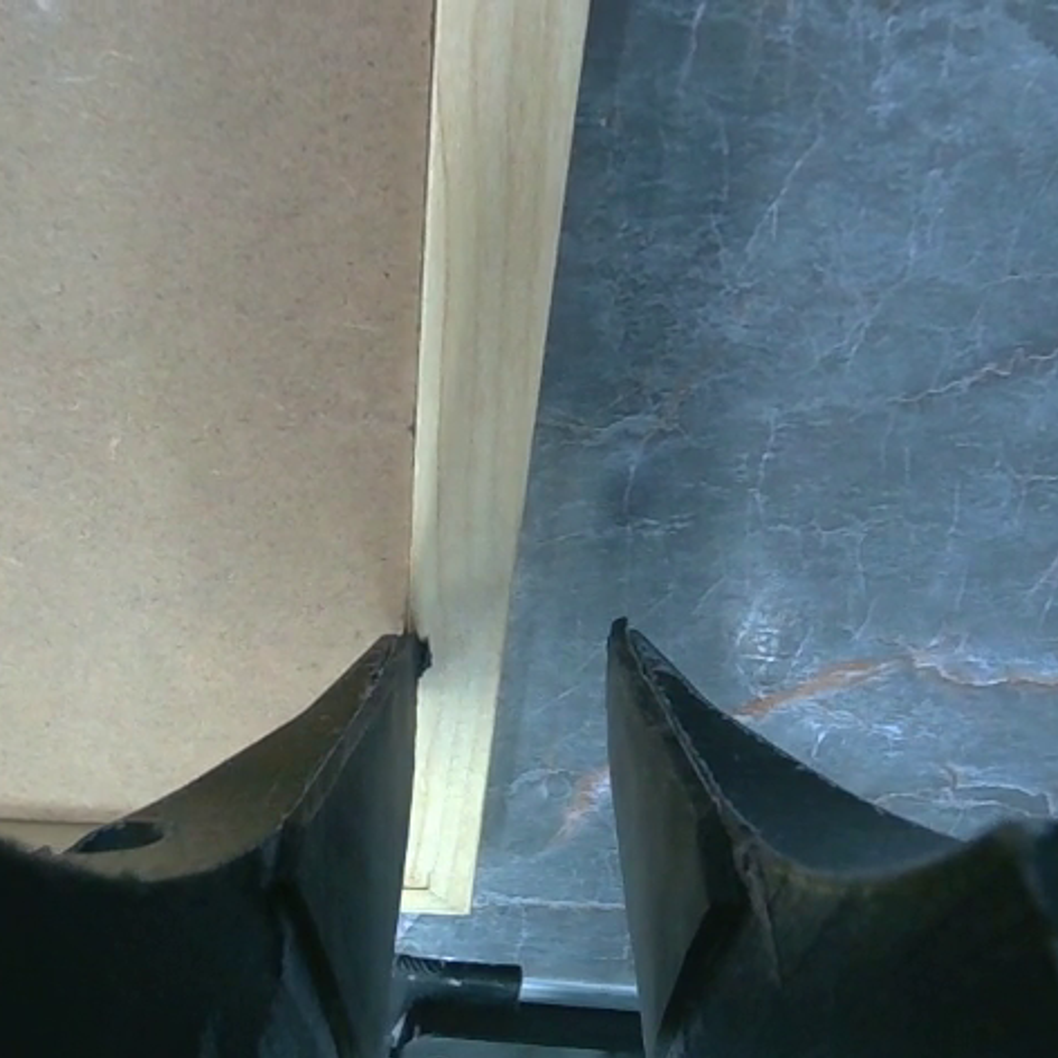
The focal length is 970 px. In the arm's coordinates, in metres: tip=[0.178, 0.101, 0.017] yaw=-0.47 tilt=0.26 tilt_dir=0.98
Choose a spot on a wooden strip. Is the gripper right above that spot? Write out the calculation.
Wooden strip: at (516, 135)
Spot straight below the gripper: (510, 626)
Offset right in the image ≈ 0.000 m
Offset up in the image ≈ 0.074 m
Image right, in the arm's axes = (cos(yaw), sin(yaw)) = (cos(-0.47), sin(-0.47)) = (0.892, -0.453)
Image up, in the arm's axes = (-sin(yaw), cos(yaw)) = (0.453, 0.892)
Move = offset right * image right + offset up * image up = 0.000 * (0.892, -0.453) + 0.074 * (0.453, 0.892) = (0.034, 0.066) m
Target = tip + move = (0.178, 0.101) + (0.034, 0.066) = (0.212, 0.167) m
Length of the move = sqrt(0.034^2 + 0.066^2) = 0.074 m
Lined up (within 0.02 m)? 0.074 >= 0.02, so no
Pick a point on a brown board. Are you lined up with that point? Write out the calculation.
Brown board: at (1, 240)
Spot straight below the gripper: (510, 626)
Offset right in the image ≈ -0.062 m
Offset up in the image ≈ 0.063 m
Image right, in the arm's axes = (cos(yaw), sin(yaw)) = (cos(-0.47), sin(-0.47)) = (0.892, -0.453)
Image up, in the arm's axes = (-sin(yaw), cos(yaw)) = (0.453, 0.892)
Move = offset right * image right + offset up * image up = -0.062 * (0.892, -0.453) + 0.063 * (0.453, 0.892) = (-0.027, 0.084) m
Target = tip + move = (0.178, 0.101) + (-0.027, 0.084) = (0.151, 0.185) m
Length of the move = sqrt((-0.027)^2 + 0.084^2) = 0.088 m
Lined up (within 0.02 m)? 0.088 >= 0.02, so no
